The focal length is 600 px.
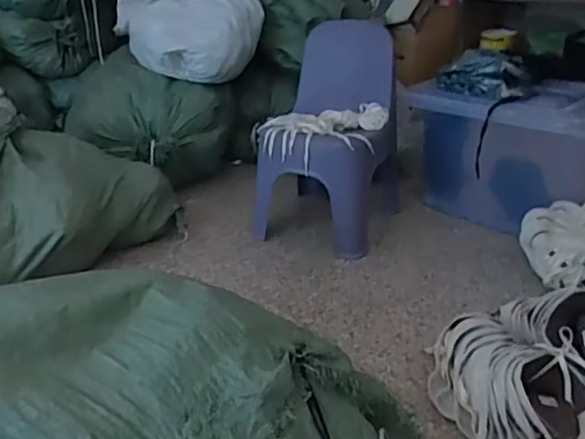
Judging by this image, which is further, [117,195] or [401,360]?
[117,195]

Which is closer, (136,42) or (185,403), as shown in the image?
(185,403)

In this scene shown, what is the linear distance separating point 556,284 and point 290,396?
2.651 feet

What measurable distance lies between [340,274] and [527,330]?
1.727 ft

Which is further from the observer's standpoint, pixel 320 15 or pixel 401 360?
pixel 320 15

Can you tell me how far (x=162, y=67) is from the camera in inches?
79.05

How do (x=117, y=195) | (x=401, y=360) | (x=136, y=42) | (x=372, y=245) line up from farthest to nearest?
(x=136, y=42) > (x=372, y=245) > (x=117, y=195) > (x=401, y=360)

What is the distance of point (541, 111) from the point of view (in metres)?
1.57

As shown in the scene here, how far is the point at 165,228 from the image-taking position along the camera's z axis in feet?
5.72

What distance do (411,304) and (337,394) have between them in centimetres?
53.2

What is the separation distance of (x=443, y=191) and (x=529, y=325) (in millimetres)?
803

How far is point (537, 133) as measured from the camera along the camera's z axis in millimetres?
1592

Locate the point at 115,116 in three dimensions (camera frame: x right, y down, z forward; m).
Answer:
(-0.577, -0.334, 1.952)

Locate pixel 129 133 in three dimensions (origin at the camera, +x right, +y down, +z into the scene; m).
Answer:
(-0.527, -0.279, 1.936)

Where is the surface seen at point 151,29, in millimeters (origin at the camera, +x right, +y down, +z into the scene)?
(-488, -662, 2086)

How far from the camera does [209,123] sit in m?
2.00

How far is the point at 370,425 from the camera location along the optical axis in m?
0.99

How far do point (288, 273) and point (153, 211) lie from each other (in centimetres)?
42.3

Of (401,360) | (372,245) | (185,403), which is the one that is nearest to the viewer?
(185,403)

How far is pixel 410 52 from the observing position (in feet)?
7.28

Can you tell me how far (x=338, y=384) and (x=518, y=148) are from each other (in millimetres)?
998

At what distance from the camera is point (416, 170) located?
77.60 inches

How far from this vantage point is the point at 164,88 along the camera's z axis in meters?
1.98
